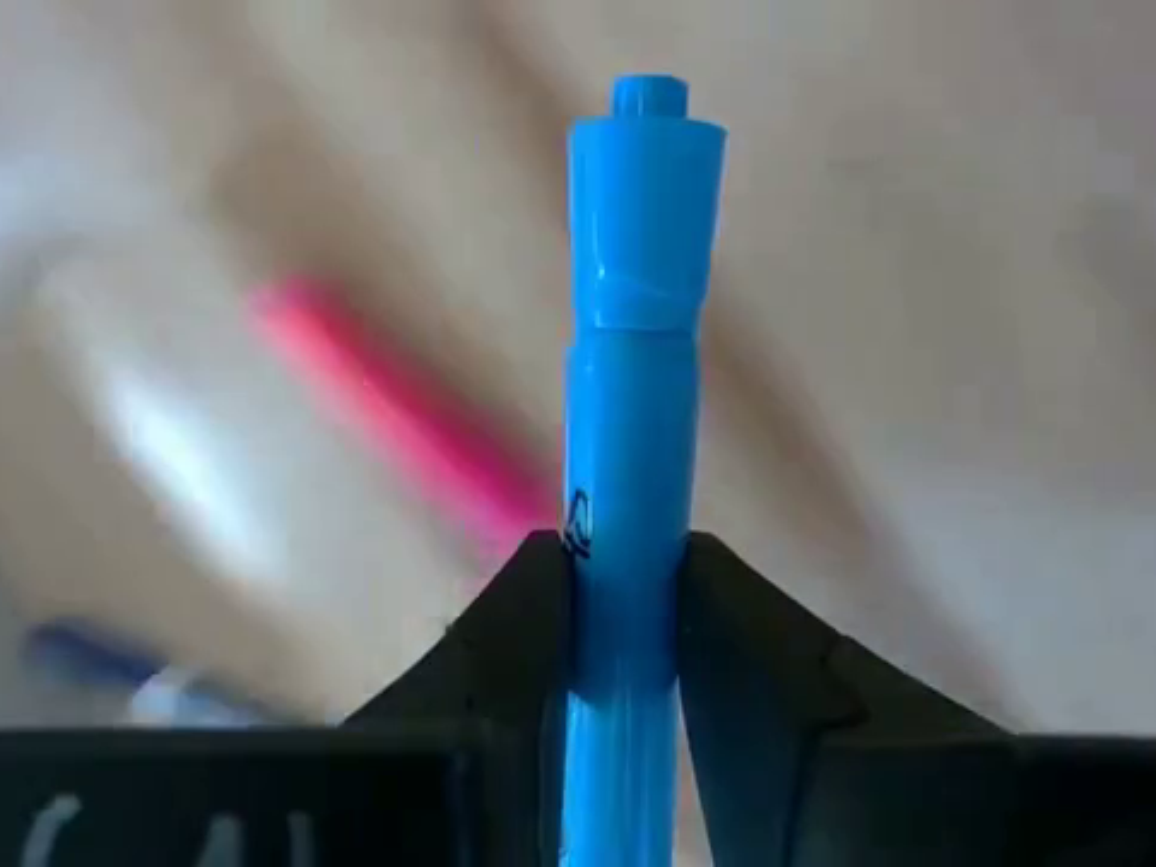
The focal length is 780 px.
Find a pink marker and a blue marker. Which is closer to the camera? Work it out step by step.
Pink marker: pixel (425, 429), depth ≈ 16.5 cm
Blue marker: pixel (644, 155), depth ≈ 8.5 cm
Depths: 8.5 < 16.5
Answer: blue marker
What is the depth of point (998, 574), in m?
0.136
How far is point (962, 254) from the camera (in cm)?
12.5
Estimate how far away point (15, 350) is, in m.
0.222
